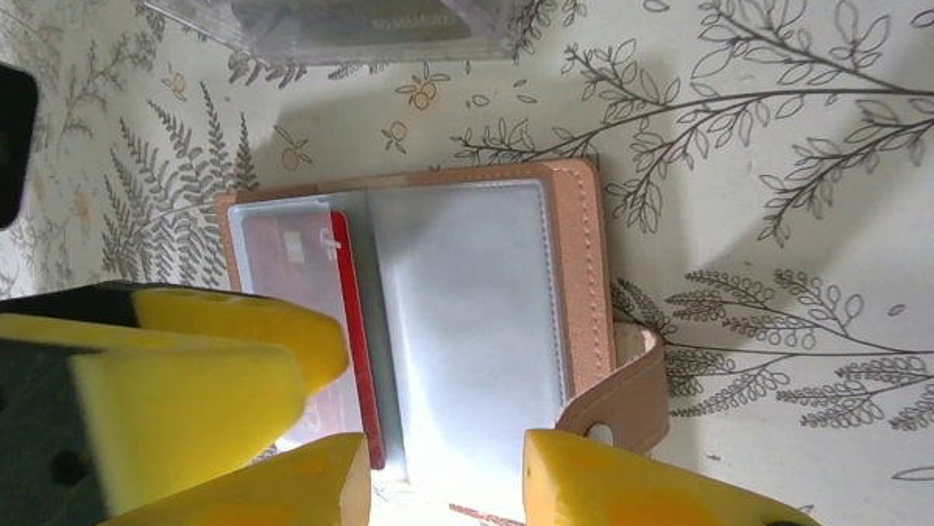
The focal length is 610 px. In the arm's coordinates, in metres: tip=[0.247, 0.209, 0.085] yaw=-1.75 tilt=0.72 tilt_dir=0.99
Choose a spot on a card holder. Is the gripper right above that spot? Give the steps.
Card holder: pixel (495, 342)
Going straight down, the gripper lands at: (619, 338)
Gap right in the picture ≈ -0.031 m
Gap up in the picture ≈ -0.006 m
Picture right, in the arm's axes = (cos(yaw), sin(yaw)) = (cos(-1.75), sin(-1.75)) = (-0.178, -0.984)
Picture up, in the arm's axes = (-sin(yaw), cos(yaw)) = (0.984, -0.178)
Move = gap right · picture right + gap up · picture up = -0.031 · (-0.178, -0.984) + (-0.006) · (0.984, -0.178) = (0.000, 0.032) m
Goal = tip + move = (0.247, 0.209) + (0.000, 0.032) = (0.247, 0.241) m
Distance to move = √(0.000² + 0.032²) = 0.032 m
Lined up (within 0.02 m)? 0.032 ≥ 0.02, so no
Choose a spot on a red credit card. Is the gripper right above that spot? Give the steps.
Red credit card: pixel (301, 264)
Going straight down, the gripper lands at: (619, 338)
Gap right in the picture ≈ -0.106 m
Gap up in the picture ≈ 0.005 m
Picture right, in the arm's axes = (cos(yaw), sin(yaw)) = (cos(-1.75), sin(-1.75)) = (-0.178, -0.984)
Picture up, in the arm's axes = (-sin(yaw), cos(yaw)) = (0.984, -0.178)
Move = gap right · picture right + gap up · picture up = -0.106 · (-0.178, -0.984) + 0.005 · (0.984, -0.178) = (0.024, 0.103) m
Goal = tip + move = (0.247, 0.209) + (0.024, 0.103) = (0.271, 0.312) m
Distance to move = √(0.024² + 0.103²) = 0.106 m
Lined up (within 0.02 m)? 0.106 ≥ 0.02, so no
